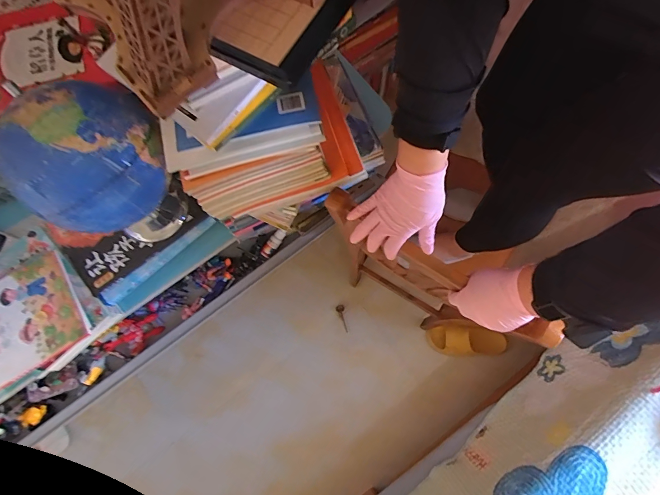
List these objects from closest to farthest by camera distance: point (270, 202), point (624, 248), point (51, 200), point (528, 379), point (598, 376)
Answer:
1. point (624, 248)
2. point (51, 200)
3. point (270, 202)
4. point (598, 376)
5. point (528, 379)

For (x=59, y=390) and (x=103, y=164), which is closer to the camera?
(x=103, y=164)

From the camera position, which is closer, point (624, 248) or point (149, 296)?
point (624, 248)

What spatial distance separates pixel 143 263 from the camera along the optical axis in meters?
0.634

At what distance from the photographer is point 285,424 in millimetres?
1238

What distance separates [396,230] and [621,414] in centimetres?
55.1

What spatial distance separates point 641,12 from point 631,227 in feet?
1.145

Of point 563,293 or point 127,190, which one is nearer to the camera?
point 563,293

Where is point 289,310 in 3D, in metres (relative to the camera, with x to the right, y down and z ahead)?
(-0.148, 0.227, 1.355)

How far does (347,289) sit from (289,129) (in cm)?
96.2

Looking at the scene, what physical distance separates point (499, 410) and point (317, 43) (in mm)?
870

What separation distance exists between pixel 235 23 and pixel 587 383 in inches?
35.19

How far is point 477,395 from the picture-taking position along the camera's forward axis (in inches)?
49.07

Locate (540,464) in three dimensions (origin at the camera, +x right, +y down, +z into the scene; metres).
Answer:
(0.379, 0.390, 0.670)

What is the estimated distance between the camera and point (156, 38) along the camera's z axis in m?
0.270

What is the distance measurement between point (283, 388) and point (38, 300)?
854mm

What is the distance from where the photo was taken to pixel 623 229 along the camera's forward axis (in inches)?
12.43

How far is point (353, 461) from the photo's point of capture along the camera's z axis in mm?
1208

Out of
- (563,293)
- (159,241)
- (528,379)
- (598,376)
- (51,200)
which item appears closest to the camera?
(563,293)

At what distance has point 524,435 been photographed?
0.760 metres

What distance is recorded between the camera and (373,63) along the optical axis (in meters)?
1.214

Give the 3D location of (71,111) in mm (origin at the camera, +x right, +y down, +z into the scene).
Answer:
(-285, -151, 416)

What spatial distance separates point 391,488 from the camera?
0.877m
